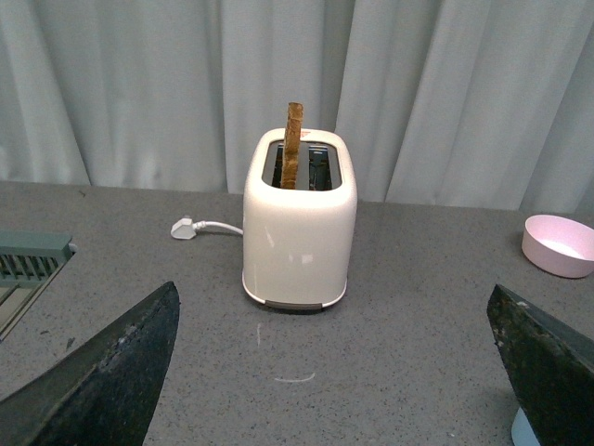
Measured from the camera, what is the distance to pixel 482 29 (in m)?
0.537

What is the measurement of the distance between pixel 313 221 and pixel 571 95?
531 millimetres

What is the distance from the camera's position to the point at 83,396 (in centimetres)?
6.2

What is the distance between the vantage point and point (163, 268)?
1.703 feet

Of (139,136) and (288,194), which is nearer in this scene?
(288,194)

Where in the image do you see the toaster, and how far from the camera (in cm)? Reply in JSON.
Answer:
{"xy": [299, 224], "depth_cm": 38.7}

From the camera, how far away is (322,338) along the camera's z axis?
431 millimetres

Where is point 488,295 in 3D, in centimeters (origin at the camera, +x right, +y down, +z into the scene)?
(26.5, 9.3, 50.8)

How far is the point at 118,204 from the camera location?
0.657 meters

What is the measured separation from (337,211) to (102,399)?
33.1cm

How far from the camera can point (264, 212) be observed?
15.25 inches

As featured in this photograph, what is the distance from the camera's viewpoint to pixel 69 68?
60.2cm

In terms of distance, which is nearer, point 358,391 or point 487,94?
point 358,391

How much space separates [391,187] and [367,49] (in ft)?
0.806

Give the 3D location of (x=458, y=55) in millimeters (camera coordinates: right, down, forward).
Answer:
(246, -262, 557)

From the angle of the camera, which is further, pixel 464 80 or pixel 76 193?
pixel 76 193

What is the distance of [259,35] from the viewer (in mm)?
560

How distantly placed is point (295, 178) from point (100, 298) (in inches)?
11.48
